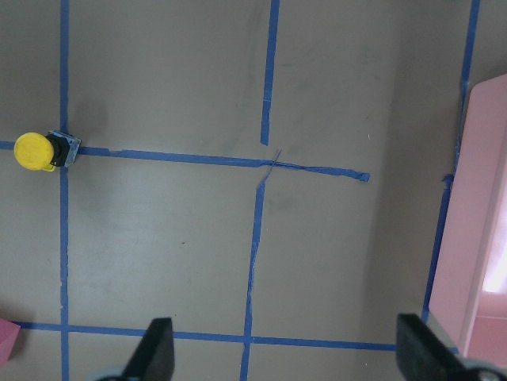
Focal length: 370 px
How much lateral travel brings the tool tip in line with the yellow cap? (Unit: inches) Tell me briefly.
About 9.3 inches to the left, I think.
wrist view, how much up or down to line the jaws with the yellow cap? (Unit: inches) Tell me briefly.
Should be 2.9 inches up.
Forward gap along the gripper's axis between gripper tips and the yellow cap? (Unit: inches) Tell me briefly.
Estimated 8.5 inches.
